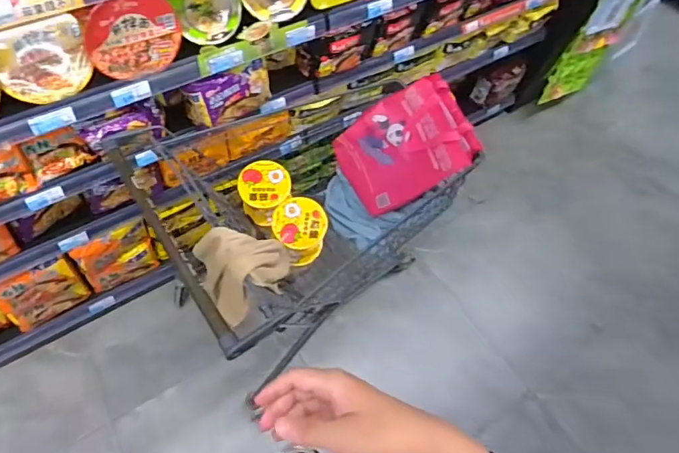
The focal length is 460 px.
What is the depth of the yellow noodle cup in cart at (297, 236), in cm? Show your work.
Edge pixels: (300, 196), (300, 267)
True size ≈ 18.3 cm
Size in the image = 267 - 196 = 71 px
Depth = focal length · true size / size in the image = 460 · 18.3 / 71 = 118.6 cm
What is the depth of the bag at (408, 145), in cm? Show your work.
Edge pixels: (346, 180), (462, 113)
True size ≈ 36.5 cm
Size in the image = √((462 - 346)² + (180 - 113)²) = 134 px
Depth = focal length · true size / size in the image = 460 · 36.5 / 134 = 125.3 cm
